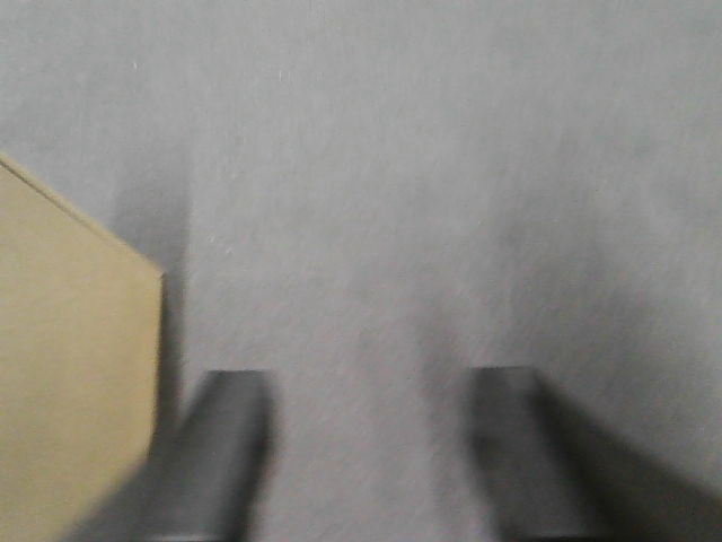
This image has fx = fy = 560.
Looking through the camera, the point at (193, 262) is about 37.4 cm away.
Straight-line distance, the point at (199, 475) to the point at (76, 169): 41.3 cm.
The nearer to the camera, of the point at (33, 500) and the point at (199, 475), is the point at (199, 475).
